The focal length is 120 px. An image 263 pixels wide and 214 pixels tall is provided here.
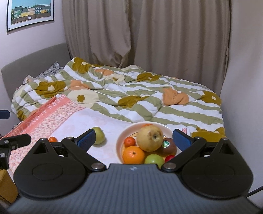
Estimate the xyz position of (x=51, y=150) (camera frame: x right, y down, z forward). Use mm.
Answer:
(-55, 34, 65)

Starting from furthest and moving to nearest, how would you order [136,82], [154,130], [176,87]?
[136,82] → [176,87] → [154,130]

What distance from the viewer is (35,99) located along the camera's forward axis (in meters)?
0.870

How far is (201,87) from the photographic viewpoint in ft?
3.529

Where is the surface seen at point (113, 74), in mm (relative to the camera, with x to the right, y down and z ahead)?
(-194, -270, 1220)

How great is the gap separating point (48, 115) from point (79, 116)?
0.561ft

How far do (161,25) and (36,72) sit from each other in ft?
5.131

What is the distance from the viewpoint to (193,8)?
0.866 meters

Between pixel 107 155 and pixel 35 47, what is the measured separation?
1.620 metres

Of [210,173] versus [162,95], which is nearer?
[210,173]

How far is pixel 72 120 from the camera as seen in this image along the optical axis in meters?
0.459

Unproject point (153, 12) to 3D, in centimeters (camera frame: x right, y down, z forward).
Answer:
(22.6, -97.9, 107.7)

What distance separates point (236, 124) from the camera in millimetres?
672

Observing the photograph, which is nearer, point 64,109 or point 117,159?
point 117,159

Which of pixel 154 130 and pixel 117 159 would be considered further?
pixel 117 159

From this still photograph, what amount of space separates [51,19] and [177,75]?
74.94 inches

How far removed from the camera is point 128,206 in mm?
32

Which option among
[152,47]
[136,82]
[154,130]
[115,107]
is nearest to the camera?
[154,130]

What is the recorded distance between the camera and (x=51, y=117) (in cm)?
46.6

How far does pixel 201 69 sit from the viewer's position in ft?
4.097

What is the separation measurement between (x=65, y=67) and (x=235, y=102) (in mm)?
1704

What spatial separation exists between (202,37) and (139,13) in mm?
752

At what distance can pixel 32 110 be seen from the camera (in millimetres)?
798
